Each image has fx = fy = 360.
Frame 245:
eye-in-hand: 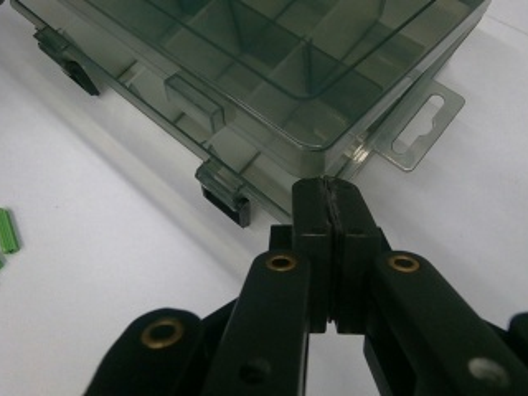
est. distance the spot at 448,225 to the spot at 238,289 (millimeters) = 101
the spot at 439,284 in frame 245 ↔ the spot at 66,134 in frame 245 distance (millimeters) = 207
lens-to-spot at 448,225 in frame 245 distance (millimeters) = 159
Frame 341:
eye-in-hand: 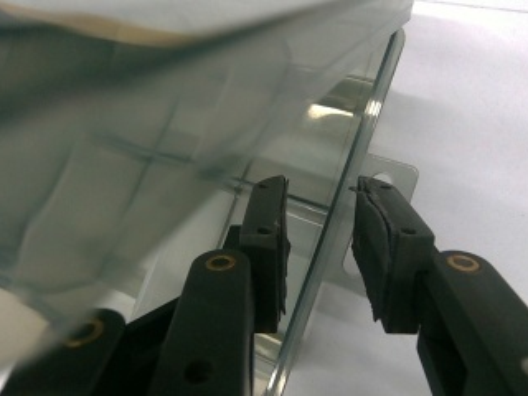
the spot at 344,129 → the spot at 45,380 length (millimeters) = 121
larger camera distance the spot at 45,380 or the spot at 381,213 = spot at 381,213
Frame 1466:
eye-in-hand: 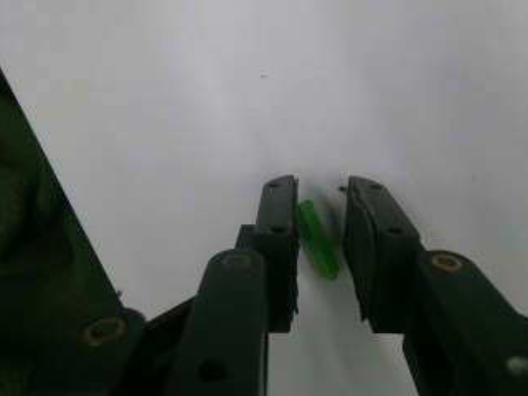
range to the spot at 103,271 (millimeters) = 202
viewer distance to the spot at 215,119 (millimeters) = 115
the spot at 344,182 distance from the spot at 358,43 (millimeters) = 41
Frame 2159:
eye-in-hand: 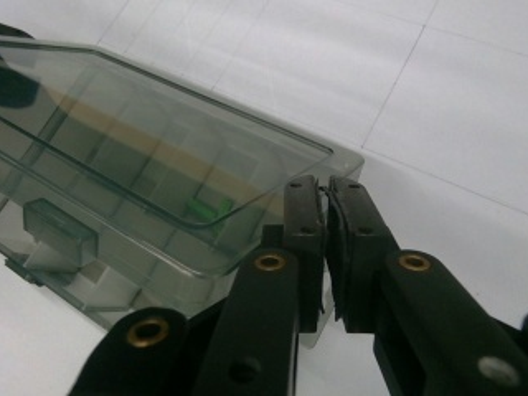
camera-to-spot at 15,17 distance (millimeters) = 346
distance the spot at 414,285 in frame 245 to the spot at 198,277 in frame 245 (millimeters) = 123
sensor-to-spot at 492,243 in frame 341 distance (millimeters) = 124
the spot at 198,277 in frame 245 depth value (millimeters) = 170
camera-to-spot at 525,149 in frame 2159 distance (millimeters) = 204
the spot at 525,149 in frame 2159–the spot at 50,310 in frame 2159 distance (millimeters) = 322
